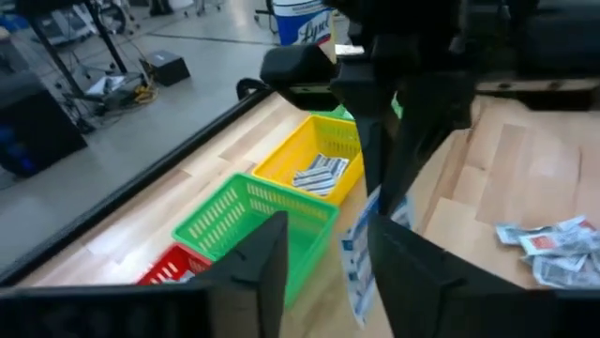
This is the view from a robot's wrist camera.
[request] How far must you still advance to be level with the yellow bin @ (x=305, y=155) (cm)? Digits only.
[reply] 34.7
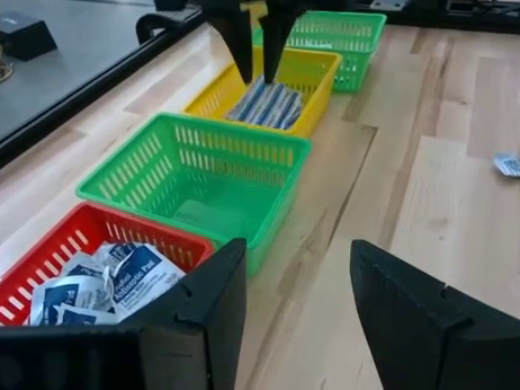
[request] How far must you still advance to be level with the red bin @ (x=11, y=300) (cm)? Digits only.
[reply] 8.9
